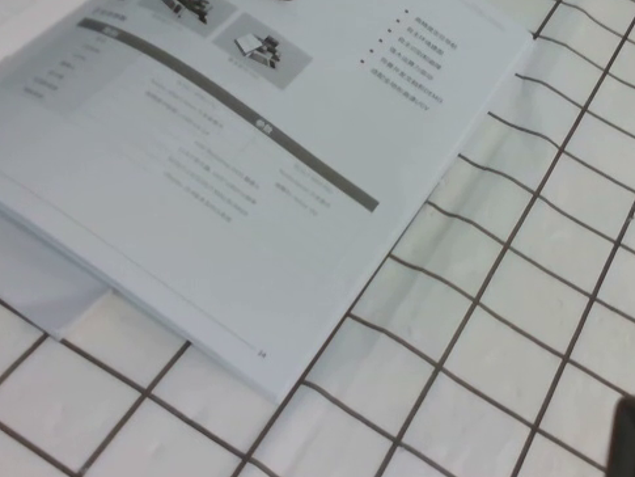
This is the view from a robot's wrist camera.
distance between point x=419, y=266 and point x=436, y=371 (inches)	2.0
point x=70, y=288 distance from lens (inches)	13.0
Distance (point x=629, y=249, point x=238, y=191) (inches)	7.8
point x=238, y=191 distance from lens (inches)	14.2
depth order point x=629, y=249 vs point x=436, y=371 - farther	point x=629, y=249
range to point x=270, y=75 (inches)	15.6
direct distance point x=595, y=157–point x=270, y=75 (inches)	7.1
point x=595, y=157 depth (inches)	16.6
